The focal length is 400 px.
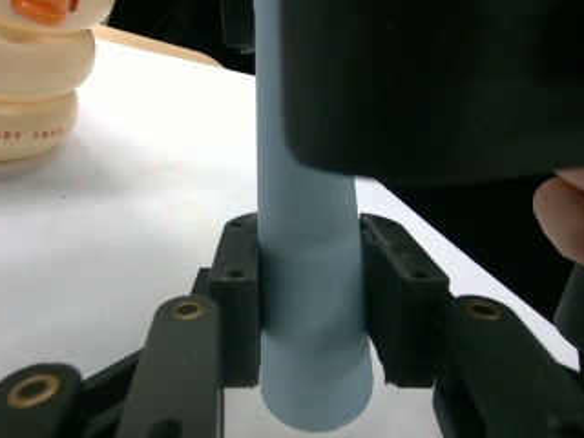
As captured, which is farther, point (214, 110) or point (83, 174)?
point (214, 110)

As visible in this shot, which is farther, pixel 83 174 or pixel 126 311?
pixel 83 174

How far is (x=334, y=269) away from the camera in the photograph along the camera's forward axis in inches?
3.44

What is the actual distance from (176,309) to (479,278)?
0.37m

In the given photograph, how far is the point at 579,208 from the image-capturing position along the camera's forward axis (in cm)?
10.2

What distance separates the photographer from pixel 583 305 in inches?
4.66

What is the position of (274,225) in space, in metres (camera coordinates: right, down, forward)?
(-0.004, 0.001, 0.087)

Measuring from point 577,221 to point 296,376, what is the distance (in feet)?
0.26

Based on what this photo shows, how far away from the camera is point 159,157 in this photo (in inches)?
10.44

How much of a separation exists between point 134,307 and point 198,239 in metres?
0.06

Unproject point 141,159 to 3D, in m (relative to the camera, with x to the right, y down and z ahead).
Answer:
(-0.097, -0.038, 0.251)

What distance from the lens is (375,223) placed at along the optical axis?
10.2 cm

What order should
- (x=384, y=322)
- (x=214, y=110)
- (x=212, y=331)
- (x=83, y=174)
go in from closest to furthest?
(x=212, y=331), (x=384, y=322), (x=83, y=174), (x=214, y=110)

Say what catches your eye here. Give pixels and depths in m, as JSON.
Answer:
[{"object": "brush handle", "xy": [305, 309], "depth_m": 0.087}]

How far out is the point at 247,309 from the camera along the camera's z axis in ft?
0.25

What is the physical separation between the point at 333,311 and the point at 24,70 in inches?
6.11

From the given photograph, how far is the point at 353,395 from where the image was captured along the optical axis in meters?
0.09

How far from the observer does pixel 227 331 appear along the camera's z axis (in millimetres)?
76
